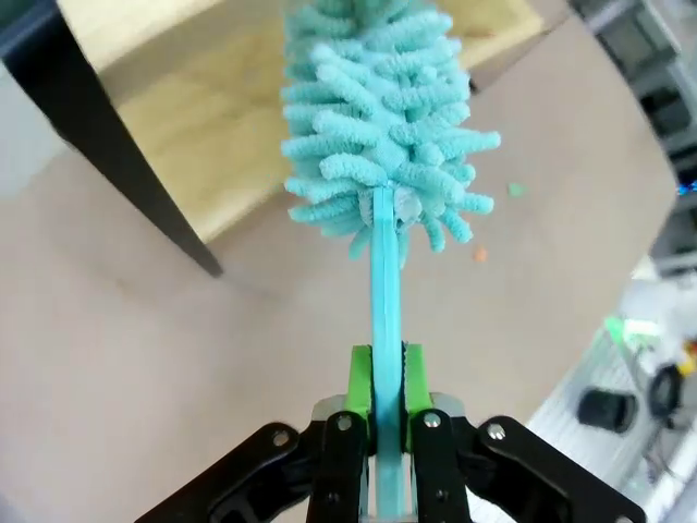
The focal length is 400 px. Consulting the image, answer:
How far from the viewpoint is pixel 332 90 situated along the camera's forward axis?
0.408 feet

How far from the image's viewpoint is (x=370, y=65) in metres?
0.127

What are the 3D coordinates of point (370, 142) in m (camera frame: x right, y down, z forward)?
(0.007, -0.040, 0.123)

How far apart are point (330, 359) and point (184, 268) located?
174 mm

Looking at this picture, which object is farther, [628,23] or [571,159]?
[628,23]

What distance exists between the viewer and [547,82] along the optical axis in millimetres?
524

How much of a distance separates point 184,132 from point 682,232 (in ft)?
9.344

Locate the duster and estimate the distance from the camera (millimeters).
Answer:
(376,119), 126 millimeters

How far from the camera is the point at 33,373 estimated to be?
0.314m

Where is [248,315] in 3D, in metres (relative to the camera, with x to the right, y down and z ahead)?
(-0.100, 0.048, 0.383)

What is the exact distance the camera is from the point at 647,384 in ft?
2.301

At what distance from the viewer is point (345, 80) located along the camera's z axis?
12.0cm

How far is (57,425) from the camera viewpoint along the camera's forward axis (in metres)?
0.315

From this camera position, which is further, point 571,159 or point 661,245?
point 661,245

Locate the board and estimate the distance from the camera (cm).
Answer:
[207,131], 23.0 cm

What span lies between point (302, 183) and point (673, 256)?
2.661 metres

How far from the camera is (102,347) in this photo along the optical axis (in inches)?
13.39

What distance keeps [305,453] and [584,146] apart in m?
0.625

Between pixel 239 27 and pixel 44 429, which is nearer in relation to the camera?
pixel 239 27
